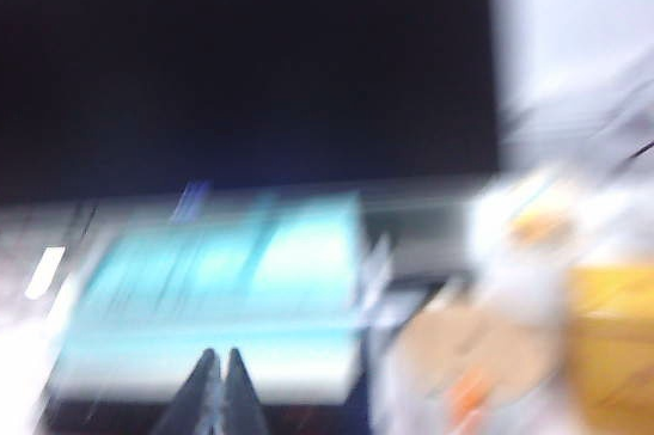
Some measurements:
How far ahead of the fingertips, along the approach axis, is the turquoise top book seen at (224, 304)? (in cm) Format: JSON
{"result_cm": 24.9}
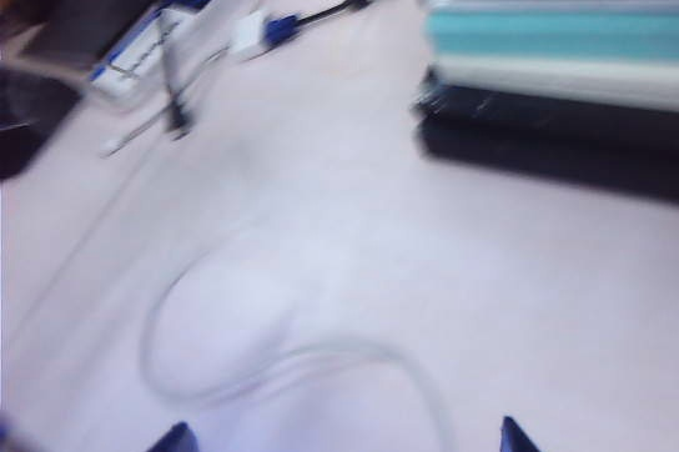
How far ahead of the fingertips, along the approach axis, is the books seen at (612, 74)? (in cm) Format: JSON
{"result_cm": 25.7}
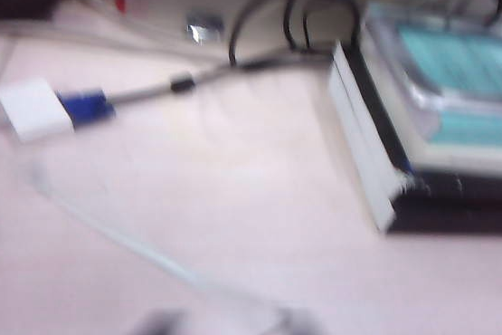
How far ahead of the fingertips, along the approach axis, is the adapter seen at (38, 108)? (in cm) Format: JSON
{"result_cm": 24.5}
